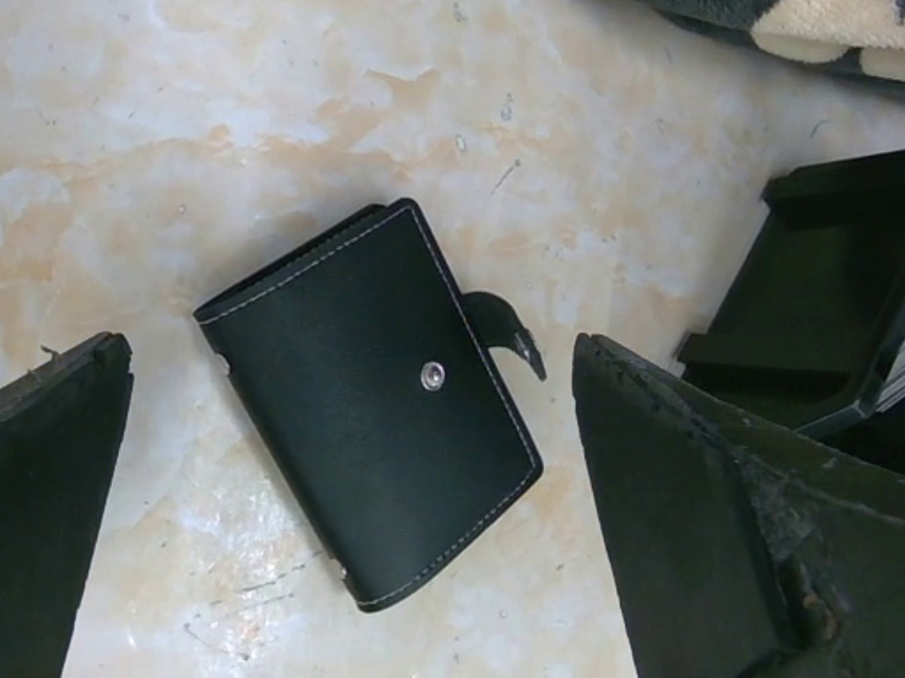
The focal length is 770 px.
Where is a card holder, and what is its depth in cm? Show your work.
Location: (349, 337)
Edges: (308, 243), (481, 531)
Size in pixels = √((481 − 308)² + (531 − 243)²) = 336 px
Actual size ≈ 10.6 cm
Depth = focal length × actual size ÷ size in pixels = 770 × 10.6 ÷ 336 = 24.3 cm
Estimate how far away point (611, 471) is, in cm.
12.9
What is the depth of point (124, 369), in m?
0.145
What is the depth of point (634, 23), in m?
0.311
